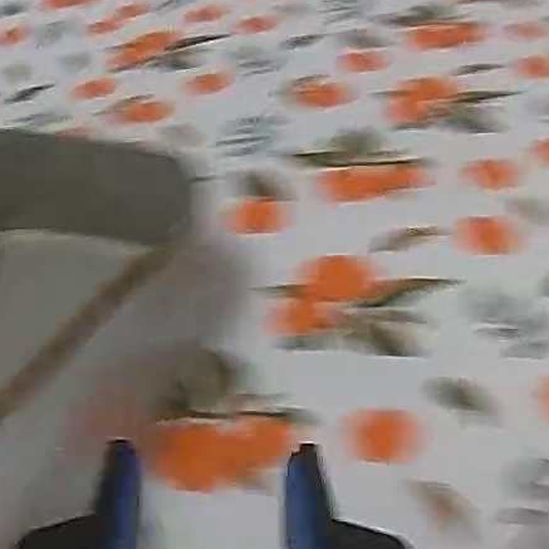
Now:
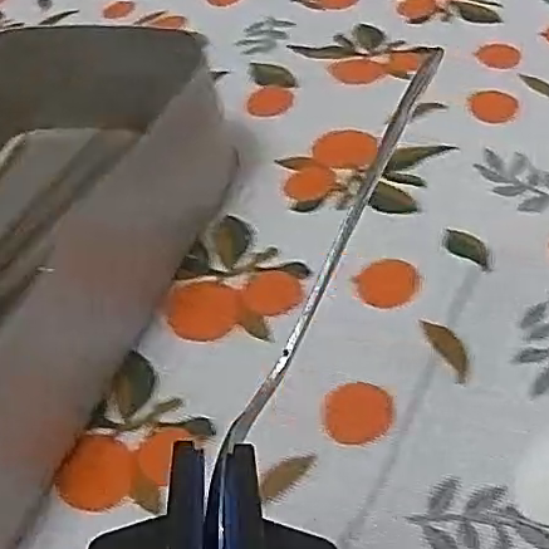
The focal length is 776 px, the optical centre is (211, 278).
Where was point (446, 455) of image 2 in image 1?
out of view
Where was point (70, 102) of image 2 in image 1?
[51, 207]
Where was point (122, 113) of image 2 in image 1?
[103, 226]
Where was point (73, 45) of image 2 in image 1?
[58, 153]
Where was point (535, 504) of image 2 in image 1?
out of view
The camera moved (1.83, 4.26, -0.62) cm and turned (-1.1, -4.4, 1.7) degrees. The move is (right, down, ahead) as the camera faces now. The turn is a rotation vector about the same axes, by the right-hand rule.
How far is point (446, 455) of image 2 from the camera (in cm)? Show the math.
Match in image 1: out of view, so can't triangulate
Depth by eye ≈ 19.9 cm
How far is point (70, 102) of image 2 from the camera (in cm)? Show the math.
Match in image 1: (51, 207)
Lens distortion: too large to triangulate
Depth by eye ≈ 32.8 cm
